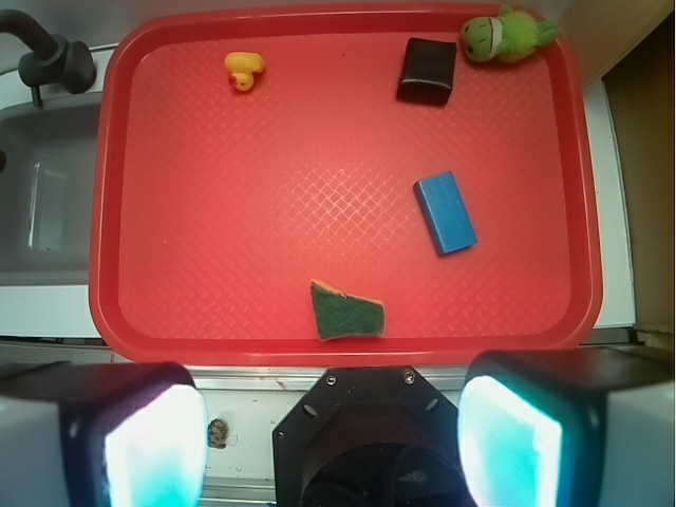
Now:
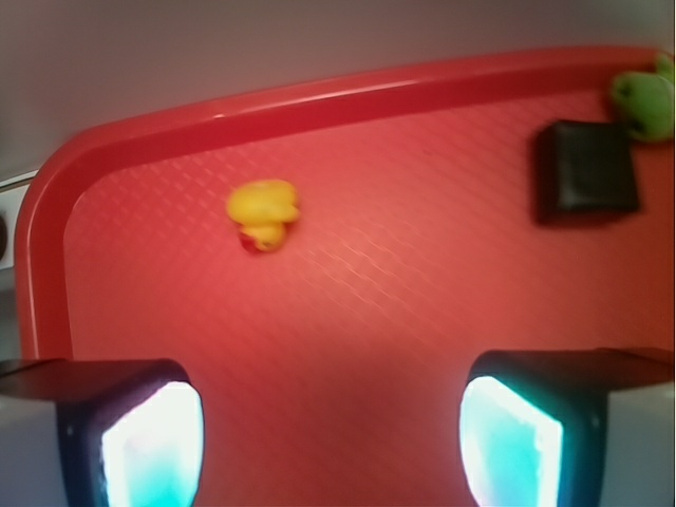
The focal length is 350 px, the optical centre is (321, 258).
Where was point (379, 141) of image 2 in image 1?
[317, 45]
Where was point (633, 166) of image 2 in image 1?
[454, 66]
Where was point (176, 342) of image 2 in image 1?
[185, 137]
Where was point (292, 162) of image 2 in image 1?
[266, 50]
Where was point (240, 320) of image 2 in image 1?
[221, 129]
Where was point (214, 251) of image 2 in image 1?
[215, 92]
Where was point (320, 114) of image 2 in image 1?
[286, 25]
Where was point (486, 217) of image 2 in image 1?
[369, 92]
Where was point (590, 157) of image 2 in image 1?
[426, 59]
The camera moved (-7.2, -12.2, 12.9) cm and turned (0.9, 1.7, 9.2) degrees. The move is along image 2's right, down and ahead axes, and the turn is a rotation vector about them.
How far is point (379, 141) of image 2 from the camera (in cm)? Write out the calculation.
In image 1: (317, 45)
Lens distortion: too large to triangulate
Depth by eye ≈ 17.7 cm
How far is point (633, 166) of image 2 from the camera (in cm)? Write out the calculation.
In image 1: (454, 66)
Lens distortion: too large to triangulate
Depth by eye ≈ 14.9 cm
